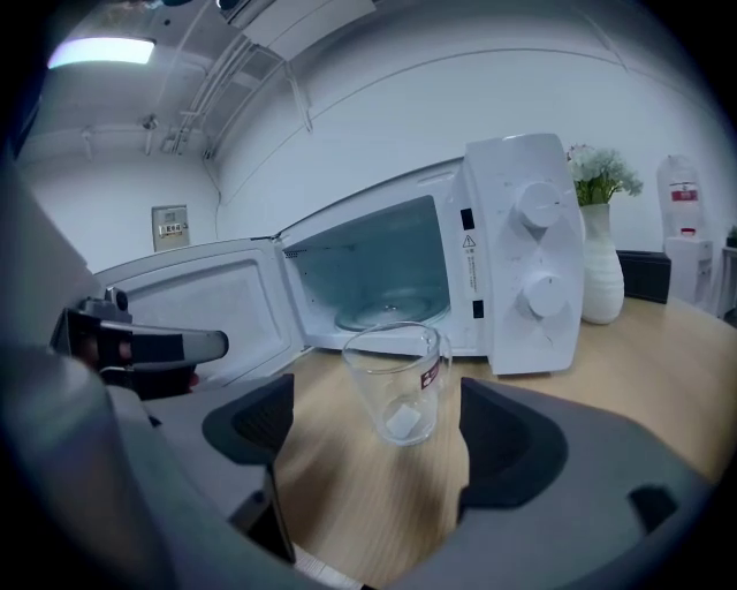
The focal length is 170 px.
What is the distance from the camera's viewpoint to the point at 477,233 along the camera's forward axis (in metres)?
0.163

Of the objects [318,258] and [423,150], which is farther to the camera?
[423,150]

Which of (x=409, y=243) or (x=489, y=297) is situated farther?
(x=409, y=243)

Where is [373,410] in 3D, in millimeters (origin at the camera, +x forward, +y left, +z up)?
(135, -2, -101)

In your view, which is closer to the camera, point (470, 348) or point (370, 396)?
point (370, 396)

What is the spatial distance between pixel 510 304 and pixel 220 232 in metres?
3.006

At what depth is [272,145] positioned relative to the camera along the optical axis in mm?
1224

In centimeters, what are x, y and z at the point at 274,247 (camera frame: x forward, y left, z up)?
(30.3, 18.6, 9.2)

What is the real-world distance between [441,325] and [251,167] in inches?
90.64

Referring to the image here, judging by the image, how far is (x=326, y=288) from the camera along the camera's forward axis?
0.434m

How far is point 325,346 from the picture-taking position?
0.329 metres

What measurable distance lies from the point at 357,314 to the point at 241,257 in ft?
0.884

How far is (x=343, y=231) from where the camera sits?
28.1 cm

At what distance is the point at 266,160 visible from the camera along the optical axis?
1.292 metres

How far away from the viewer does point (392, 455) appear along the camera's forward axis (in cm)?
12.4

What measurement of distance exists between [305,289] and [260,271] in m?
0.106

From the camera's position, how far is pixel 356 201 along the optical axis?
21.7 cm

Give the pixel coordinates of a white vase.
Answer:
(606, 275)
